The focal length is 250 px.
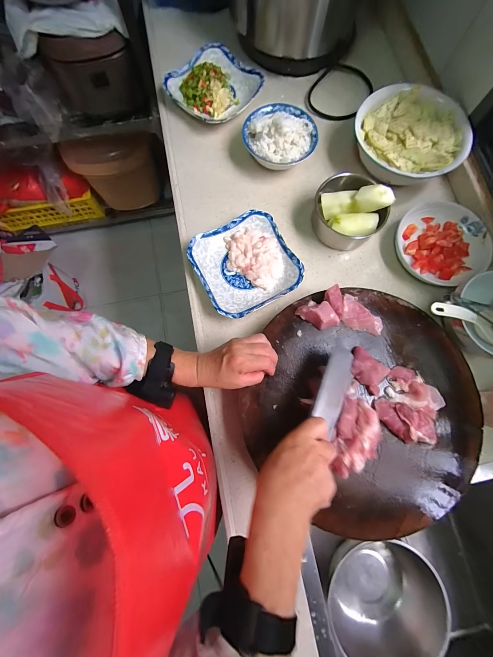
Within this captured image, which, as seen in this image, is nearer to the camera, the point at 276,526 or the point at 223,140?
the point at 276,526

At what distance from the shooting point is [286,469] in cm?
27.1

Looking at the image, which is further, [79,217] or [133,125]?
[79,217]

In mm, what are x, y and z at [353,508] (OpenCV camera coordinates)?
(160, 268, 373)

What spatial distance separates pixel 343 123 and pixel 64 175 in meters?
1.21

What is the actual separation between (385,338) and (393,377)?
0.220ft

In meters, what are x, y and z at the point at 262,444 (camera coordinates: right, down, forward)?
(0.024, 0.176, 0.380)

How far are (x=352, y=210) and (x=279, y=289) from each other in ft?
0.69

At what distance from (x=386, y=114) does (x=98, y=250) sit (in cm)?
162.4

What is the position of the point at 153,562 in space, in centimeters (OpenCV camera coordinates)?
(-6.6, 16.5, 17.6)

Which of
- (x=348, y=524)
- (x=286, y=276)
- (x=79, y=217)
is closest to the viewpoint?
(x=348, y=524)

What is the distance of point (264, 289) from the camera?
0.47 meters

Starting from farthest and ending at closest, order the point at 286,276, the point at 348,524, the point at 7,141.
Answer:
the point at 7,141
the point at 286,276
the point at 348,524

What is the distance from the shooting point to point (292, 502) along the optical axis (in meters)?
0.25

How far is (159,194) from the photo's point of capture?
1.32m

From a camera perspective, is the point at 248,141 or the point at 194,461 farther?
the point at 248,141

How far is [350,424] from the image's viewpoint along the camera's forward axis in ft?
1.21

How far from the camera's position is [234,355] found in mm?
347

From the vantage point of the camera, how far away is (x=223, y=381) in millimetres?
357

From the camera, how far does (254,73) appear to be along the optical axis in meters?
0.57

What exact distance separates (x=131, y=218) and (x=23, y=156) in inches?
19.51

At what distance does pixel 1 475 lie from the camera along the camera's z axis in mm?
139

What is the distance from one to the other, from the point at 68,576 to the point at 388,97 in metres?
0.82
